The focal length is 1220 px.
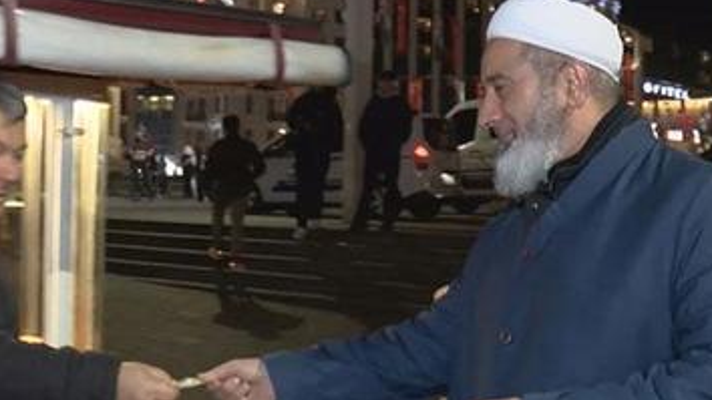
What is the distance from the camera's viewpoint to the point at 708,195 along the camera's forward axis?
225cm

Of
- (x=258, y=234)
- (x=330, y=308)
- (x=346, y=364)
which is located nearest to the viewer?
(x=346, y=364)

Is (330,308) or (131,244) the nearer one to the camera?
(330,308)

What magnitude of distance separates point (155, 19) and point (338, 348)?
4.26 ft

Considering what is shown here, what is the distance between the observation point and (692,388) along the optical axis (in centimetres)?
211

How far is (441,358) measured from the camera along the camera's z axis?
2.76m

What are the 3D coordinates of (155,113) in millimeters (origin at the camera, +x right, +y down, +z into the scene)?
(-9223, -3982, 56296)

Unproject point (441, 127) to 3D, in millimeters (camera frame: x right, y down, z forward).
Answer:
(1297, -1098, 18645)

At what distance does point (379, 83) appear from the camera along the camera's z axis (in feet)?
49.0

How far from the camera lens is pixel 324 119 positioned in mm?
14886

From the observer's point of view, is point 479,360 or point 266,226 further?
point 266,226

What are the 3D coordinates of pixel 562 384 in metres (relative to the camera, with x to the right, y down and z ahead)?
(0.38, 0.34, 2.26)

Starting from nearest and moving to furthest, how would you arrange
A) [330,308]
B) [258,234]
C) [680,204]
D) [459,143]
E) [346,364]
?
[680,204] < [346,364] < [330,308] < [258,234] < [459,143]

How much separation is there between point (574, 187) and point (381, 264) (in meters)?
11.2

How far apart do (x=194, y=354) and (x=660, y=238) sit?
27.2 feet

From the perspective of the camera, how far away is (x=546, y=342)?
2298 mm

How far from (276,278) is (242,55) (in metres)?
10.0

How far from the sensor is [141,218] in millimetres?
19081

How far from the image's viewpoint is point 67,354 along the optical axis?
2353 millimetres

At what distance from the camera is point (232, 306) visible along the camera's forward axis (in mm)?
12617

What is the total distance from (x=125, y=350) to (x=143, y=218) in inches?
346

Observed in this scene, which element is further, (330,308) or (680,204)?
(330,308)

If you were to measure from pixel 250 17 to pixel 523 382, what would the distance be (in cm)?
190
